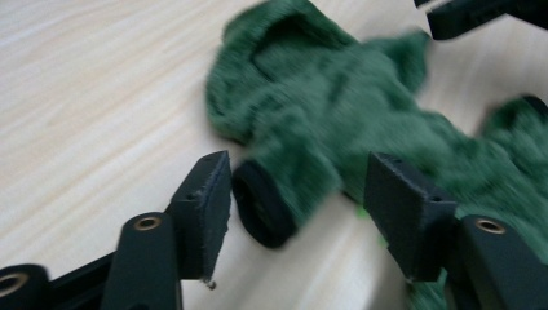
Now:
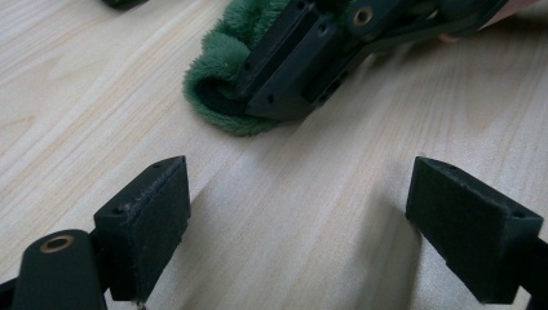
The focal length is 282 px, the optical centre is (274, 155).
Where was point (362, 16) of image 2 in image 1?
moved
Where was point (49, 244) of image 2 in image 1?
on the gripper
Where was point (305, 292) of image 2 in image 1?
out of view
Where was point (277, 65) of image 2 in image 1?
moved
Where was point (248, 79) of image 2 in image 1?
moved
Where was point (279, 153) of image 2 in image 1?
out of view
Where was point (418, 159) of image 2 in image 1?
on the gripper
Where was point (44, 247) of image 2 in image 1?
on the gripper
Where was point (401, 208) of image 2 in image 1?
moved
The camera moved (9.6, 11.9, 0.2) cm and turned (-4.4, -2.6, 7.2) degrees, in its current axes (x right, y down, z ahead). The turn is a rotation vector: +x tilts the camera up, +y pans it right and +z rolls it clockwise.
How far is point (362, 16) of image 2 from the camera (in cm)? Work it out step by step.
Match in image 1: it moved, so can't triangulate
Depth ≈ 7.6 cm
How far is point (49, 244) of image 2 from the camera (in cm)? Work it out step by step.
Match in image 1: it moves with the camera, so can't triangulate
Depth ≈ 5.4 cm
